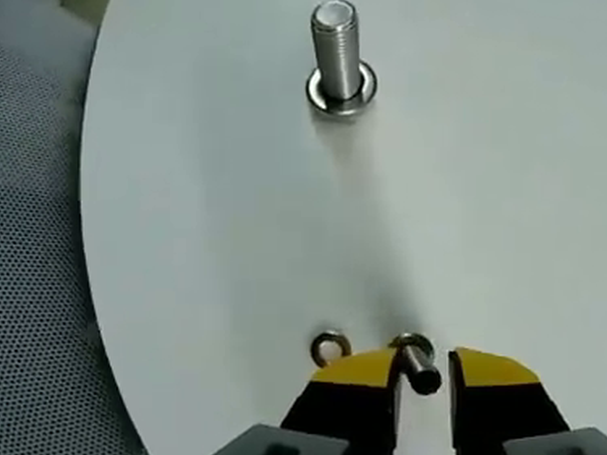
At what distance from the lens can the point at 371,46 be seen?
0.607 ft

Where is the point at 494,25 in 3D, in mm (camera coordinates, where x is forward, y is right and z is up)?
(173, 119, 137)

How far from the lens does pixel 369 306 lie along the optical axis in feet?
0.52

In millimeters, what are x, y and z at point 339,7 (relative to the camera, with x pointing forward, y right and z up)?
(115, 8, 85)

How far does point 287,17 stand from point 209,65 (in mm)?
61

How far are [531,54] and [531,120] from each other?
5.5cm

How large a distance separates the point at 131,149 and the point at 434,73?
19.8 centimetres

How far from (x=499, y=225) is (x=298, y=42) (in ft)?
0.53

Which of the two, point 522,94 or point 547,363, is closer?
point 547,363

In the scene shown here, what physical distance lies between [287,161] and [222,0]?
0.507ft

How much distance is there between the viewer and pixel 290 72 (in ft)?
0.63

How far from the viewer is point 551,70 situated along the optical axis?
6.28 inches

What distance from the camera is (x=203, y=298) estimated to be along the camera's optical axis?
0.17 metres

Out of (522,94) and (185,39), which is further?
(185,39)

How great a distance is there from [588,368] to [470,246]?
0.10 meters

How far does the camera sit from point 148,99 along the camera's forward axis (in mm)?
211

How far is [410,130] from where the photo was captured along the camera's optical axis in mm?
170

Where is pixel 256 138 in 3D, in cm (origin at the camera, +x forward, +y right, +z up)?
(18.6, -2.8, 4.8)

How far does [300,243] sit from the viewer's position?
0.557 ft

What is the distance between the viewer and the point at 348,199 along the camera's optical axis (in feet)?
0.55

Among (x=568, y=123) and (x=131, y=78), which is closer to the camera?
(x=568, y=123)
